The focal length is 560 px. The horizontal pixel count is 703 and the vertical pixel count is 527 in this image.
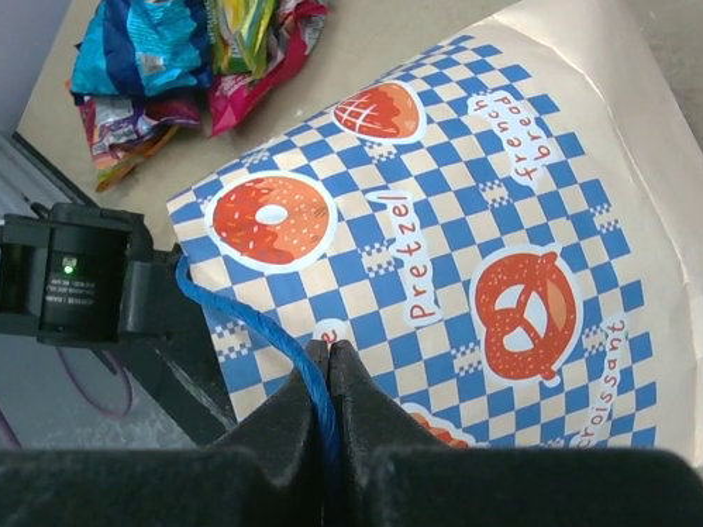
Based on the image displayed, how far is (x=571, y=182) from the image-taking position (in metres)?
0.219

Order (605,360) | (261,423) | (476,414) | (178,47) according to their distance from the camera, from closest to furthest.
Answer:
(261,423), (476,414), (605,360), (178,47)

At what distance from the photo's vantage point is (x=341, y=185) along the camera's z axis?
206 mm

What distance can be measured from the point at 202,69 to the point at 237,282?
1.440ft

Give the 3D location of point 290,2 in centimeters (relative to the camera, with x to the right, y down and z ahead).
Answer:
(-5.6, -23.9, 51.3)

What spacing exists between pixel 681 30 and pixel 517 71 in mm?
281

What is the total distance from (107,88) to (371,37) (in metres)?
0.277

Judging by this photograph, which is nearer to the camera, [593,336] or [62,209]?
[593,336]

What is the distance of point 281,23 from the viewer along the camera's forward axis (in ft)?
1.697

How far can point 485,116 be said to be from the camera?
0.226 m

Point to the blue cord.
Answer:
(251, 321)

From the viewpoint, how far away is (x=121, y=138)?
1.946ft

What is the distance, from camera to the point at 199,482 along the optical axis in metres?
0.032

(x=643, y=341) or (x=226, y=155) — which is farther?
(x=226, y=155)

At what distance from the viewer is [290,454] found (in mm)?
72

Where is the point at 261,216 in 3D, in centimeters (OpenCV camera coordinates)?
(-3.2, -1.7, 19.7)

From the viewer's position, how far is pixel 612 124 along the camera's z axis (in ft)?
0.758

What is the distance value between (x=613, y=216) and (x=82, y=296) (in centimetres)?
27.2
